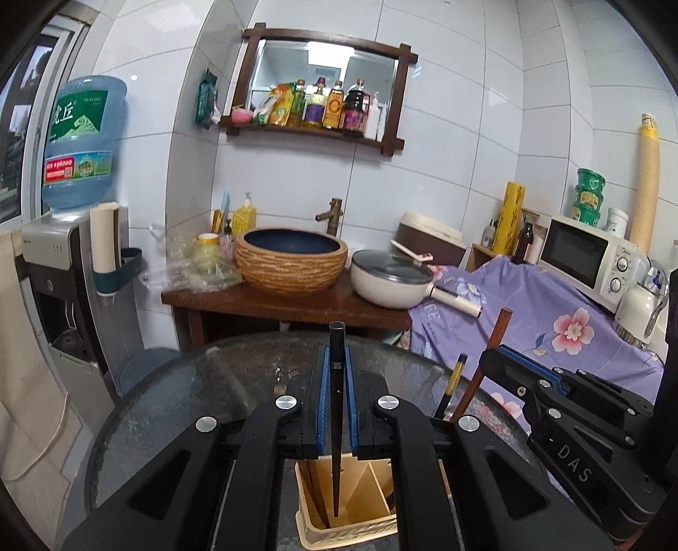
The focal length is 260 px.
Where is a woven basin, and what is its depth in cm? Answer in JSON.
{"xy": [279, 261], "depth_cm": 70.4}
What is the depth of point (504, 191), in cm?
111.8
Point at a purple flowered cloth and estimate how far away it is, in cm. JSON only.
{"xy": [556, 326], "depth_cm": 63.7}
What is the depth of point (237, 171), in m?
0.967
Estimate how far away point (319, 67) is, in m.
0.823
